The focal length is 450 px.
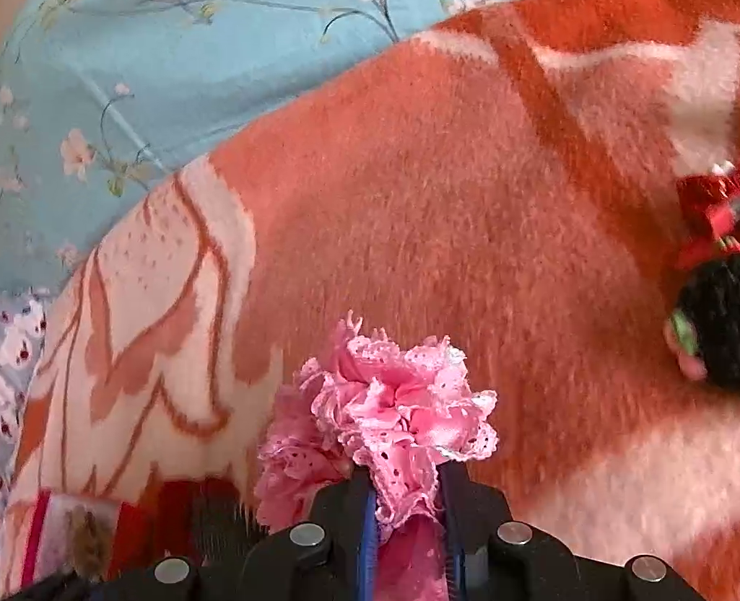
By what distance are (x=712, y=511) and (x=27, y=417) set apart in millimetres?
809

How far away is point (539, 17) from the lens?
0.848 ft

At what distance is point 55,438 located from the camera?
1.460ft

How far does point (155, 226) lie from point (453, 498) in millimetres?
437

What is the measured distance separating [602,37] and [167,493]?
1.420 ft

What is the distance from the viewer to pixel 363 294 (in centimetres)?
24.4

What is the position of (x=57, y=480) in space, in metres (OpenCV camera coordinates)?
(-0.375, 0.200, 0.397)

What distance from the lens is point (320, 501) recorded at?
0.09 m

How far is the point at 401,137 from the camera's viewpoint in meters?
0.30

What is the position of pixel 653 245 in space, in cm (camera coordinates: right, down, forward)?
(10.9, -2.3, 14.7)

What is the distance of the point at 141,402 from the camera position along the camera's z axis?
0.35m

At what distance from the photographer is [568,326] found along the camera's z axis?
153 millimetres

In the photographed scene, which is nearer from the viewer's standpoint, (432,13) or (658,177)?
(658,177)

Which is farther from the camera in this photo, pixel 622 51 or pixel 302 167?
pixel 302 167

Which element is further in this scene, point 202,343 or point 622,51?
point 202,343

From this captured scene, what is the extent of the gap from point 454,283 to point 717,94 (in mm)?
180

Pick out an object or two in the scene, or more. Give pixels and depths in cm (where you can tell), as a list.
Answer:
- light blue floral sheet (252, 19): 33.2 cm
- pink lace scrunchie (388, 417)
- red bow clip (727, 200): 12.3 cm

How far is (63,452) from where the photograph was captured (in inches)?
16.46
